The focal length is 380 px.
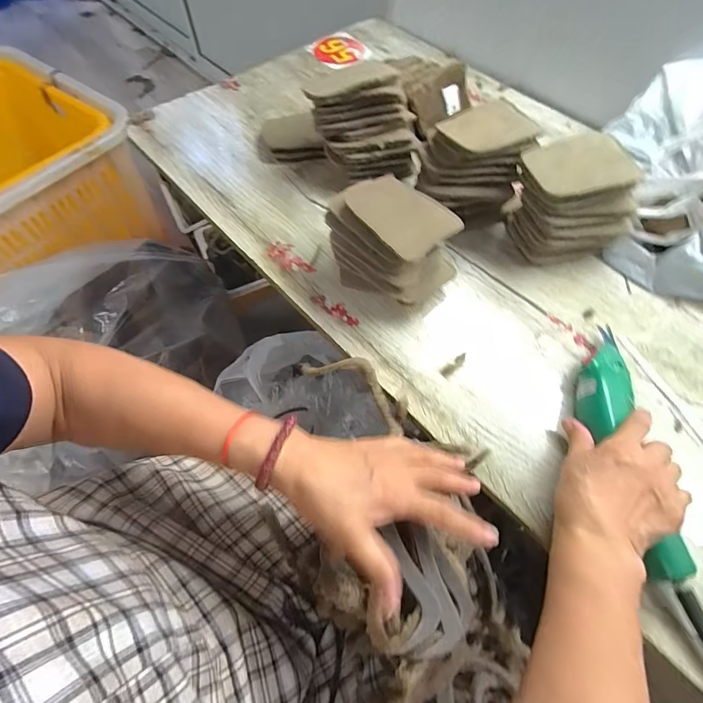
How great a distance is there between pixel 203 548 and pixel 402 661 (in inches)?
7.45

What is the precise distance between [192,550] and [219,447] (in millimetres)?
128

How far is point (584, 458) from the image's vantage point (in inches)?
12.79

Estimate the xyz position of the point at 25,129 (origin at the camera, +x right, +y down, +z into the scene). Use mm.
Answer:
(-935, -637, 1078)

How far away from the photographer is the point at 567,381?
16.60 inches

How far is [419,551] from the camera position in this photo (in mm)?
290

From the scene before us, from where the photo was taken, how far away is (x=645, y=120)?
1.716 feet

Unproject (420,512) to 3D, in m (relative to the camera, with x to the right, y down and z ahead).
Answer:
(0.050, 0.117, 0.274)

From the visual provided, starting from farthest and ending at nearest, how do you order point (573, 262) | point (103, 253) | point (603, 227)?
1. point (103, 253)
2. point (573, 262)
3. point (603, 227)

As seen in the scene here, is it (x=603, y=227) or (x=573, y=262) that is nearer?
(x=603, y=227)

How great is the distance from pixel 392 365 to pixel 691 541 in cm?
32.3

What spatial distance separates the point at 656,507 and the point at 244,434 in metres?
0.319

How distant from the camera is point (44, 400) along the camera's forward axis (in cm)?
26.1

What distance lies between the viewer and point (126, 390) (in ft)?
0.928

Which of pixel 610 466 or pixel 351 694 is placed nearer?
pixel 610 466

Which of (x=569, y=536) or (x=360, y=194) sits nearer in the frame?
(x=569, y=536)

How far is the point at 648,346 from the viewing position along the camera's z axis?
446 millimetres

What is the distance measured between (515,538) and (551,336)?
0.561 metres

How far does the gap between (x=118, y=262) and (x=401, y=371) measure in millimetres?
679

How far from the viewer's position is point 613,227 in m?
0.447

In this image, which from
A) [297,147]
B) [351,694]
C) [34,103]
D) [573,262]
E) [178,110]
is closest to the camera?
[351,694]

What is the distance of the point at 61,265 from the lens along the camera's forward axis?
771 mm

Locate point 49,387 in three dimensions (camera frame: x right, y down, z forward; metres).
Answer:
(-0.213, 0.025, 0.266)
